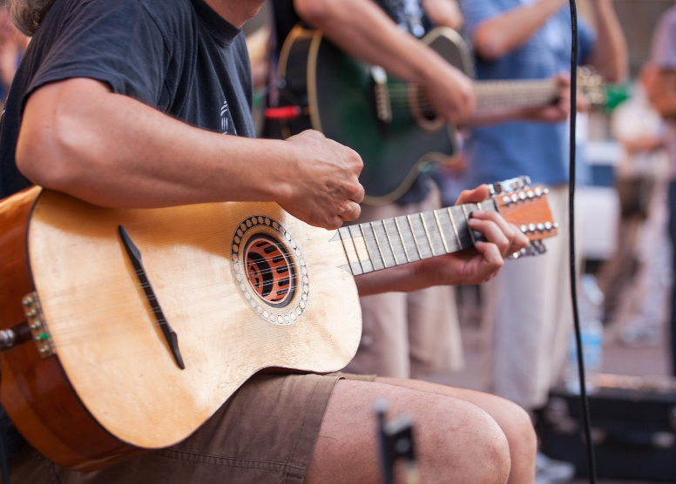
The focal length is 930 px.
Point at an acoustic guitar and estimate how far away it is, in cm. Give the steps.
Location: (387, 105)
Edges: (267, 110), (601, 100)
Apparent span = sqrt((601 - 267)^2 + (110 - 100)^2) = 334 px
Actual span: about 89.0 cm
Depth = focal length * actual span / apparent span = 930 * 89.0 / 334 = 247.8 cm
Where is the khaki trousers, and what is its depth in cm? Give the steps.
Location: (529, 319)
Edges: (511, 400), (560, 186)
Apparent span = sqrt((560 - 511)^2 + (400 - 186)^2) = 220 px
Actual span: about 68.5 cm
Depth = focal length * actual span / apparent span = 930 * 68.5 / 220 = 289.6 cm
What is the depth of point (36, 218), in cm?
158.1
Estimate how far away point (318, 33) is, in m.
2.384
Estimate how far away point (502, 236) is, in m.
2.064
